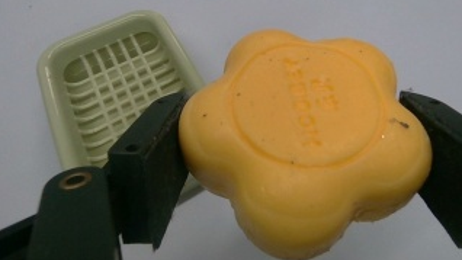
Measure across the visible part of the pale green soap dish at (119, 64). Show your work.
Physical span ≈ 8.5 cm
Opposite edges: (49, 122), (179, 44)
Span in pixels = √((179 − 49)² + (122 − 44)²) = 152 px
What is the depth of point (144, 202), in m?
0.068
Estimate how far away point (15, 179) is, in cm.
19.1
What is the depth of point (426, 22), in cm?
24.9
